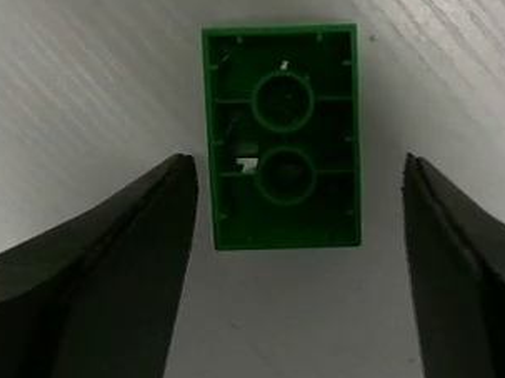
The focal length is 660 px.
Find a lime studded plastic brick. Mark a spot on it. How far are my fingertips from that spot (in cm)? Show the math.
Where the fingertips would meet: pixel (297, 172), depth ≈ 14.9 cm
Lime studded plastic brick: pixel (282, 85), depth ≈ 13.7 cm
Forward = object depth - fingertip depth = 13.7 - 14.9 = -1.2 cm
Right of the fingertips ≈ -0.3 cm
Down from the fingertips ≈ -1.9 cm
Total distance = √(forward² + right² + down²) = √((-1.2)² + (-0.3)² + (-1.9)²) = 2.3 cm
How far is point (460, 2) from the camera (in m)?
0.15
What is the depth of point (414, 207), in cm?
13.9
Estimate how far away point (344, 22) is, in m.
0.15
